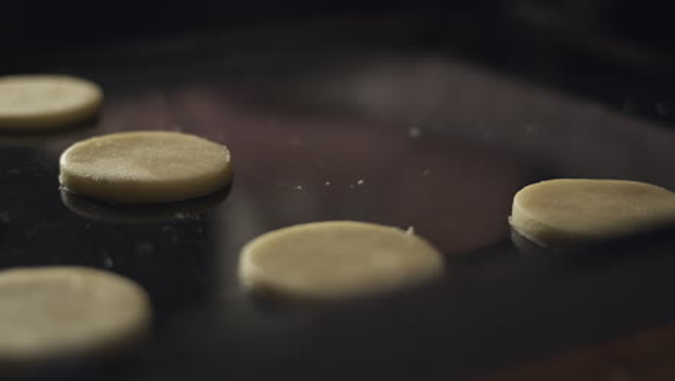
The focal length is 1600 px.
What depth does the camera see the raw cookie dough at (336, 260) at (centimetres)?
The depth is 47.7 cm.
